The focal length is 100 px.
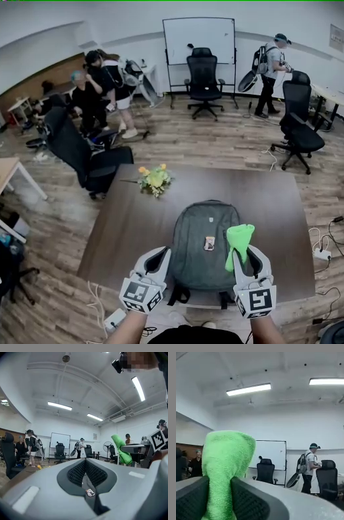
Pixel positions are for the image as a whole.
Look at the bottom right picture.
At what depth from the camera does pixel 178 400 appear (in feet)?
6.26

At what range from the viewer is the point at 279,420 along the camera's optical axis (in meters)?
3.62

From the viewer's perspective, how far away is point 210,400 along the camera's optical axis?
11.045 ft

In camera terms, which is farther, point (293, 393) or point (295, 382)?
point (293, 393)

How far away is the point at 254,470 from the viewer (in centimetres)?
331.3

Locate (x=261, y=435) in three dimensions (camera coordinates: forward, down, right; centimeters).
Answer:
(359.8, -2.2, 7.1)

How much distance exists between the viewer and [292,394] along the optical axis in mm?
3335

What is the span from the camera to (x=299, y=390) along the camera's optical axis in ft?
10.50

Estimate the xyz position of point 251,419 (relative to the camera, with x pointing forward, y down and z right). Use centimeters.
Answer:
(377.1, -64.2, -30.4)

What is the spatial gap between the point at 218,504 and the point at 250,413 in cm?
387.4

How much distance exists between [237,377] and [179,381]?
167.6cm

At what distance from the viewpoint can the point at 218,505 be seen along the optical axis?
0.277 ft

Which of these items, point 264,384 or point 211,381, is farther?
point 211,381

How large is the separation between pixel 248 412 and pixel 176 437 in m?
4.11

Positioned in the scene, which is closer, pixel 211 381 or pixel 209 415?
pixel 211 381

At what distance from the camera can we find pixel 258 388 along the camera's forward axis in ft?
7.72

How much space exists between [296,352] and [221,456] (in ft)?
9.51
